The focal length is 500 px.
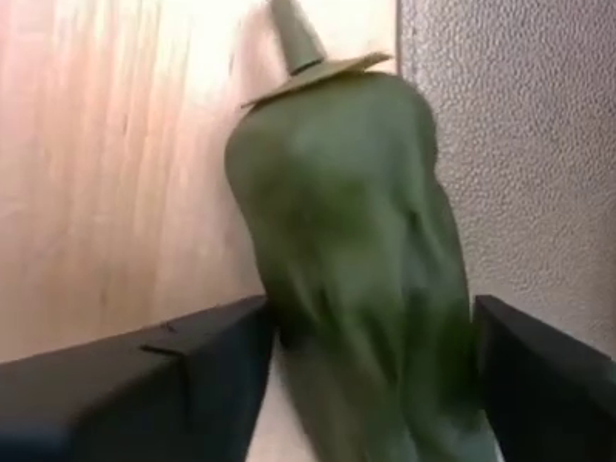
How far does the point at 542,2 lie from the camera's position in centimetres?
11.8

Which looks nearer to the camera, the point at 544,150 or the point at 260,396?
the point at 260,396

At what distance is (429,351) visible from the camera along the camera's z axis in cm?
9.2

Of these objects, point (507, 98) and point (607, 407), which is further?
point (507, 98)

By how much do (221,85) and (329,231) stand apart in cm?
3.6

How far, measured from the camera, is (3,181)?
8.7cm

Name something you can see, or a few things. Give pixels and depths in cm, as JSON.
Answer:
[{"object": "pointed stalk", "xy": [297, 34], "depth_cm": 9.6}]

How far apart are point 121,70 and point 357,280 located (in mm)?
57

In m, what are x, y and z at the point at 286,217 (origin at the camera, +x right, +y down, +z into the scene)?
(-0.004, -0.002, 0.091)

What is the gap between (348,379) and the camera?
0.094m

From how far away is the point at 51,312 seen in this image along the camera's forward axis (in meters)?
0.091

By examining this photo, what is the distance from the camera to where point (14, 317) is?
0.294 feet

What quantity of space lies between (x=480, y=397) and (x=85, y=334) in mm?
77

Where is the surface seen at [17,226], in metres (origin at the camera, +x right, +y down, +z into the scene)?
(-0.051, -0.001, 0.088)

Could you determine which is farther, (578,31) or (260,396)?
(578,31)

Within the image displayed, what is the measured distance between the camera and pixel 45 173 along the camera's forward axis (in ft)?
0.291

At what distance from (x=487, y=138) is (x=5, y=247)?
103 millimetres

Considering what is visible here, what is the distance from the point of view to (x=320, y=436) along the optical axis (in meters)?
0.107
